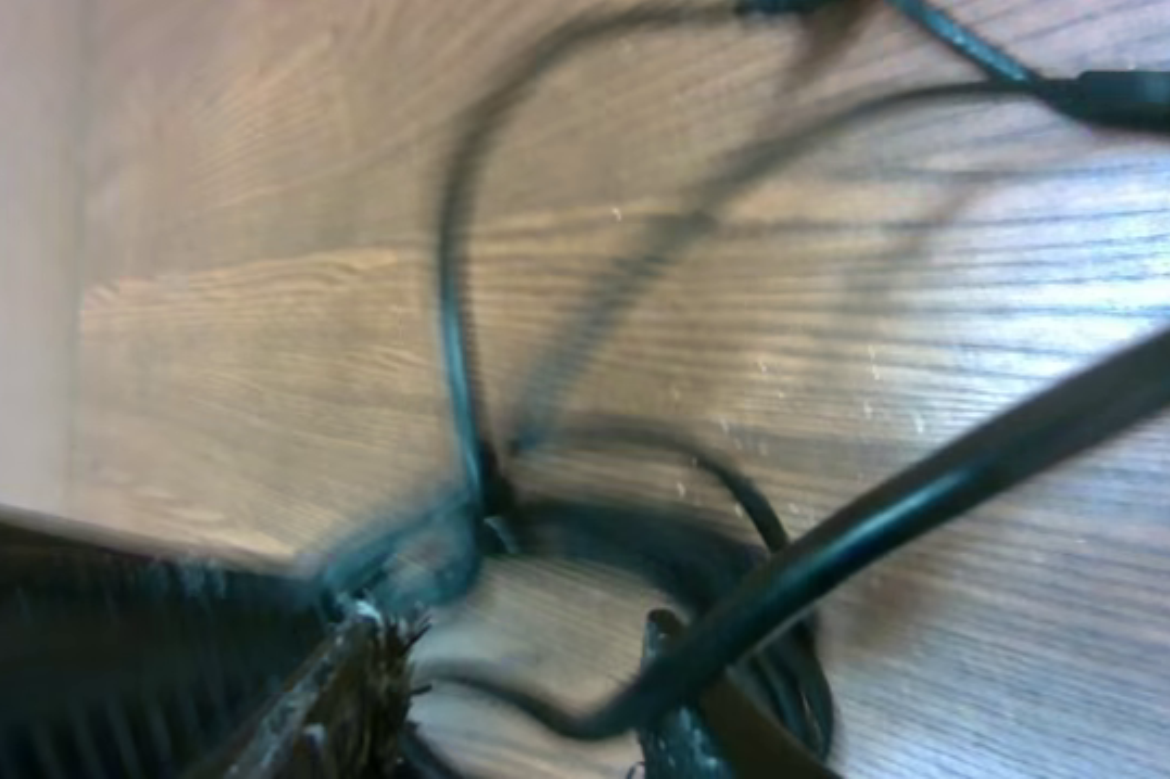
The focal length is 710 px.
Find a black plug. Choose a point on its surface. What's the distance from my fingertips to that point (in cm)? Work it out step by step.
Where the fingertips would meet: pixel (528, 643), depth ≈ 9.5 cm
Black plug: pixel (1166, 103), depth ≈ 14.6 cm
Ahead = object depth - fingertip depth = 14.6 - 9.5 = 5.1 cm
Right of the fingertips ≈ 13.3 cm
Down from the fingertips ≈ -9.4 cm
Distance = sqrt(ahead^2 + right^2 + down^2) = sqrt(5.1^2 + 13.3^2 + (-9.4)^2) = 17.1 cm
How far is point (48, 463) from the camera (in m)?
0.692
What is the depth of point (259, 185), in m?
0.429
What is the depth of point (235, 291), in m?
0.449
